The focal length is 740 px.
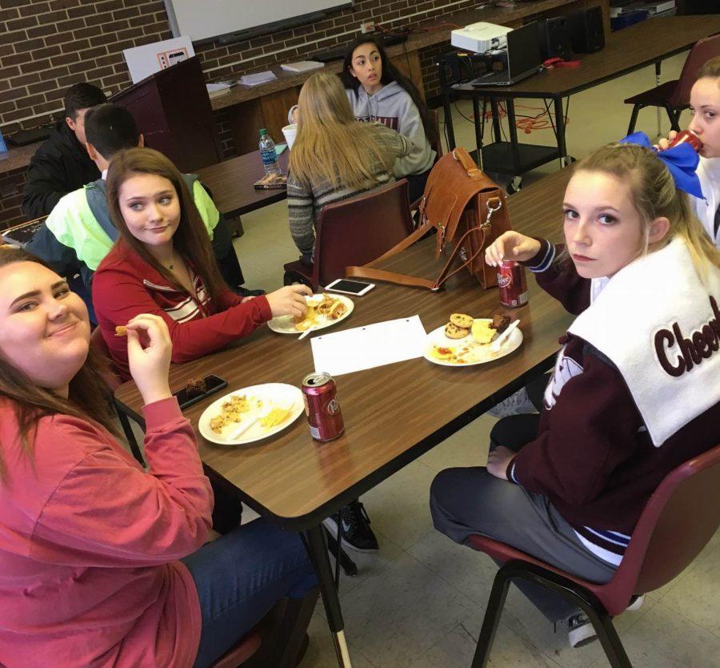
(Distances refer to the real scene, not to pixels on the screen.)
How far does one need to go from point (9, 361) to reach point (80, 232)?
5.35 feet

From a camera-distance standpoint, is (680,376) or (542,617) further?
(542,617)

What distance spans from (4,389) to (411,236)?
4.32ft

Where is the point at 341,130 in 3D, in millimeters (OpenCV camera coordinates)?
(-71, -771, 2822)

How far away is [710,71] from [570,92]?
1.96 meters

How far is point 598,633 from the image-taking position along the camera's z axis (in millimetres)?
1347

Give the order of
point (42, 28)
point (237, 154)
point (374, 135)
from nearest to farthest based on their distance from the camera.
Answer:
point (374, 135)
point (42, 28)
point (237, 154)

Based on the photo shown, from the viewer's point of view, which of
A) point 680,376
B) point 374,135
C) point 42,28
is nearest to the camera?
point 680,376

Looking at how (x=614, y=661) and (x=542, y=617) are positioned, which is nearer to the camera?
(x=614, y=661)

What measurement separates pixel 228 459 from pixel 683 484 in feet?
2.67

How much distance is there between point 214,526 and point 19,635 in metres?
0.87

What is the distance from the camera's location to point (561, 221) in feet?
7.32

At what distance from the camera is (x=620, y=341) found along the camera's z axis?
1.22 m

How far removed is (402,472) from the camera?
2.50 metres

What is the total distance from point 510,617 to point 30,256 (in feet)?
4.58

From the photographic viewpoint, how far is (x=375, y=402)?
1.54 metres

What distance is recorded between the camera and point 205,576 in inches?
56.1

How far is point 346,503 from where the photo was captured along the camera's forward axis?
131 cm

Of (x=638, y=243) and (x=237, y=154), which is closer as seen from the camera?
(x=638, y=243)

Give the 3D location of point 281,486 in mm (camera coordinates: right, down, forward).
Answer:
(-142, 274, 1339)

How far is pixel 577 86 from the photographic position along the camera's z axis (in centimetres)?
404

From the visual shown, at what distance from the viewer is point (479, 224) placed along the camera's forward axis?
1895 mm

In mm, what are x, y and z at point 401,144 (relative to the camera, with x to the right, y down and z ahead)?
(184, -844, 3322)
